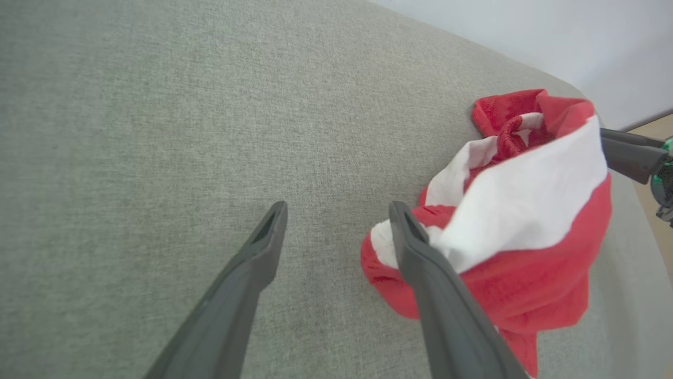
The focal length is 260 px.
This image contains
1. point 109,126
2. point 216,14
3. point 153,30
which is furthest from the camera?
point 216,14

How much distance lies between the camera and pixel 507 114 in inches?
7.87

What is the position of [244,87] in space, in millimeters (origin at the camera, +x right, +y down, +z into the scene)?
(-48, -50, 135)

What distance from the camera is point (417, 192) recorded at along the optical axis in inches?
6.25

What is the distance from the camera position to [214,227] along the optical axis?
0.350 feet

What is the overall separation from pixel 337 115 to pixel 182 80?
83 mm

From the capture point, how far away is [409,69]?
8.05 inches

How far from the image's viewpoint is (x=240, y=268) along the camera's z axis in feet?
0.232

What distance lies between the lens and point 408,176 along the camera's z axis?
16.1 centimetres

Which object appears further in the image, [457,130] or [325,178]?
[457,130]

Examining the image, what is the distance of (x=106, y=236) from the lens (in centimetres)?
9.1

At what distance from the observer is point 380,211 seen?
143 millimetres

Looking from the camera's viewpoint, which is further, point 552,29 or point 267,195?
point 552,29

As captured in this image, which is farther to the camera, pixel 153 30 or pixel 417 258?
pixel 153 30

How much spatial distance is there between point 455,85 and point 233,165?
8.06 inches

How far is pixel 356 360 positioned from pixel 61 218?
0.131m

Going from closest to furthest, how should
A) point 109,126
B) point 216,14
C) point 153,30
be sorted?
point 109,126 < point 153,30 < point 216,14

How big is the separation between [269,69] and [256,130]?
4.3cm

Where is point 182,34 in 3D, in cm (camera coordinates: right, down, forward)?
(-8.1, -7.8, 13.3)

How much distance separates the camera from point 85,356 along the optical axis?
3.11 inches

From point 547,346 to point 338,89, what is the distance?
0.230 meters

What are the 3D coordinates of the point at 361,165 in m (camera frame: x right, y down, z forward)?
(0.015, -0.009, 0.148)

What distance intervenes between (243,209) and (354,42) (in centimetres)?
15.0
